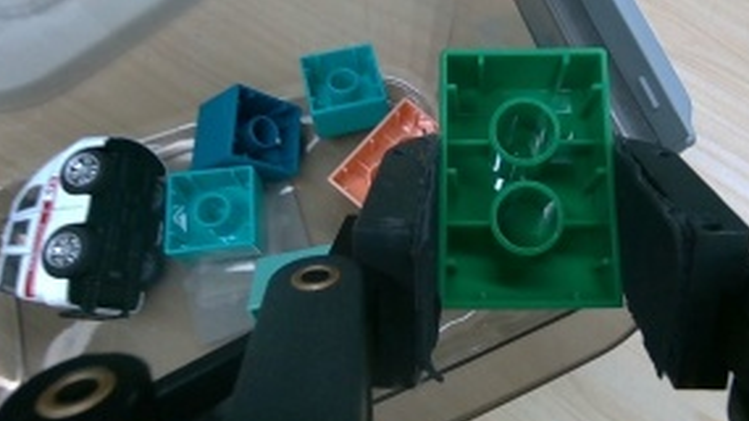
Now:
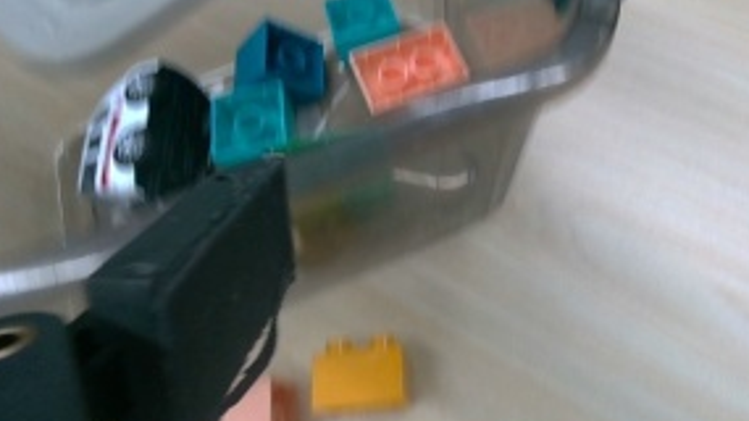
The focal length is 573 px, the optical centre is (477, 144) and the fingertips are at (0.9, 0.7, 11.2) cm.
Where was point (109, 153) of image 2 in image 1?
[38, 248]
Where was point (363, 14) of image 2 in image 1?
[345, 79]
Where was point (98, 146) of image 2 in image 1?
[25, 231]
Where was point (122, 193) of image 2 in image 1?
[51, 302]
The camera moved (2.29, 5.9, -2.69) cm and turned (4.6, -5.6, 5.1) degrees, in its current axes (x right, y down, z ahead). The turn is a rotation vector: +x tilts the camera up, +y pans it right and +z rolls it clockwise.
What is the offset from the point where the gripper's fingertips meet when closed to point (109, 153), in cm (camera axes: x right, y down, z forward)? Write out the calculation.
In image 1: (38, 248)
Lens distortion: small
Without the rotation = (38, 248) rotated by (-4.6, 5.6, -5.1) degrees = (126, 323)
Parallax in y = 323 - 153 = 170 px
Pixels from centre = 323 - 144 = 179 px
Depth = (focal length * move down - pixels from centre * move ahead) / parallax = (573 * 5.9 - 179 * (-2.69)) / 170 = (3380.7 - (-481.51)) / 170 = 3862.21 / 170 = 22.7 cm
Right of the camera = (x - centre x) * depth / focal length = (109 - 477) * 22.7 / 573 = -14.6 cm
Down from the camera = (y - centre y) * depth / focal length = (153 - 144) * 22.7 / 573 = 0.4 cm
Offset = (right, down, depth) - fingertips = (-14.6, 0.4, 22.7) - (0.9, 0.7, 11.2) = (-15.5, -0.3, 11.5) cm
Is that point where the fingertips would close? no
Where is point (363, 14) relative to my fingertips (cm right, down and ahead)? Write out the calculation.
In image 1: (345, 79)
Lens distortion: small
Without the rotation = (345, 79) rotated by (-4.6, 5.6, -5.1) degrees = (400, 135)
Parallax in y = 135 - 14 = 121 px
Pixels from centre = 135 - 144 = -9 px
Depth = (focal length * move down - pixels from centre * move ahead) / parallax = (573 * 5.9 - (-9) * (-2.69)) / 121 = (3380.7 - 24.21) / 121 = 3356.49 / 121 = 27.7 cm
Right of the camera = (x - centre x) * depth / focal length = (363 - 477) * 27.7 / 573 = -5.5 cm
Down from the camera = (y - centre y) * depth / focal length = (14 - 144) * 27.7 / 573 = -6.3 cm
Offset = (right, down, depth) - fingertips = (-5.5, -6.3, 27.7) - (0.9, 0.7, 11.2) = (-6.4, -7.0, 16.5) cm
Is that point where the fingertips would close? no
